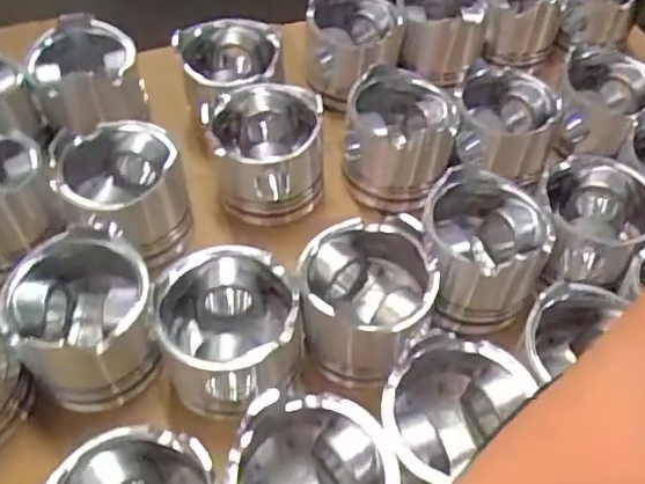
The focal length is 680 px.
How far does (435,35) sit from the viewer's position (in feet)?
2.126

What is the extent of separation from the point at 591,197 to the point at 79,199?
40.2cm

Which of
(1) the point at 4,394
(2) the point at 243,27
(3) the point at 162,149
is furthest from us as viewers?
(2) the point at 243,27

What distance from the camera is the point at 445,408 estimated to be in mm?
431

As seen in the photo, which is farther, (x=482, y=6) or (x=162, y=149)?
(x=482, y=6)

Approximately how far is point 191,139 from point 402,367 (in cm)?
31.7

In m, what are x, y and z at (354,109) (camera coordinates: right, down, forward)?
(0.026, -0.107, 0.546)

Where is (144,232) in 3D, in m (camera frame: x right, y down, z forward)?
(-0.137, -0.008, 0.522)

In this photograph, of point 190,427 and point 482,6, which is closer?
point 190,427

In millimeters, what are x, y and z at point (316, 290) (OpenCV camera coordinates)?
(-4, 34, 474)

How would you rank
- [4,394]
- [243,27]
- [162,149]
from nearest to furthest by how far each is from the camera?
[4,394], [162,149], [243,27]

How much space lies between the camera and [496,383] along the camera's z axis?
40.4cm

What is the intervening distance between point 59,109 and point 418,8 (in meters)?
0.373

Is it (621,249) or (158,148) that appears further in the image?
(158,148)

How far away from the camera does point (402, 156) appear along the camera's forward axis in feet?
1.765

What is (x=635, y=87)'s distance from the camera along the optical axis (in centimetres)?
62.5

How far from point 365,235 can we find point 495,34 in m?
0.332

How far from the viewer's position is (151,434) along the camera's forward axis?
1.220 feet

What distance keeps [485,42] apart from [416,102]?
160 mm

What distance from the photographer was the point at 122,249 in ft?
1.500

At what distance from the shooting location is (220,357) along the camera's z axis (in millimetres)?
422

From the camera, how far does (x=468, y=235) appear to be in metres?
0.538
